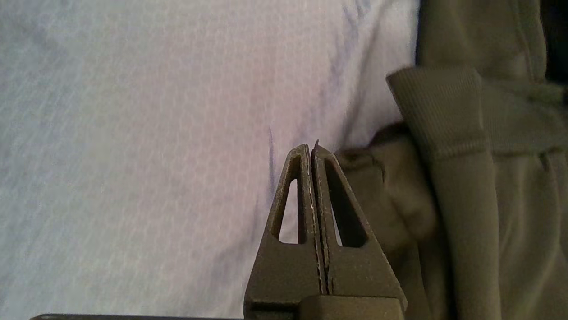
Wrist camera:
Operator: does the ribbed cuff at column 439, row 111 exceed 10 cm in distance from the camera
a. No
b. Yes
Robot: b
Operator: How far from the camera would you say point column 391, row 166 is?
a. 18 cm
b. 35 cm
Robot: a
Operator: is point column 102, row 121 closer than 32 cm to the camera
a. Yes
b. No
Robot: a
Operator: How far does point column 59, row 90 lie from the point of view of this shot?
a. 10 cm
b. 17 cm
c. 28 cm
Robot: b
